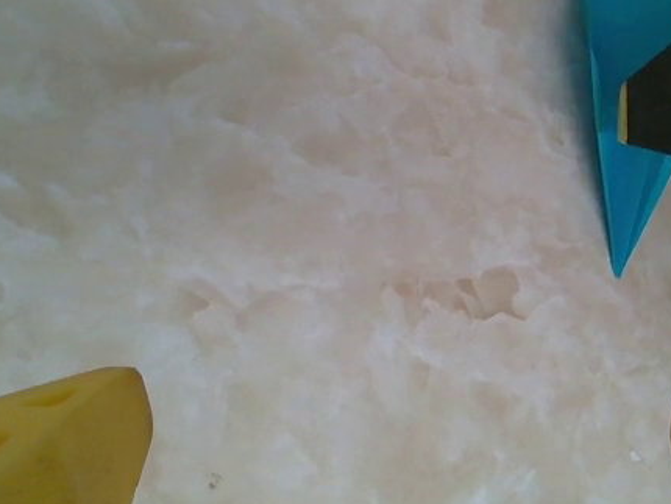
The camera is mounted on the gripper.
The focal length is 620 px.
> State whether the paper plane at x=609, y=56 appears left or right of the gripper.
Right, as far as I can tell.
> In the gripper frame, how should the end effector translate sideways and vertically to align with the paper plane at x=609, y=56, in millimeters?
Move the gripper 125 millimeters right and 29 millimeters down.
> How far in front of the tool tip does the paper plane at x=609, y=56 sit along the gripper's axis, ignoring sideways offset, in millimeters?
Approximately 313 millimeters.
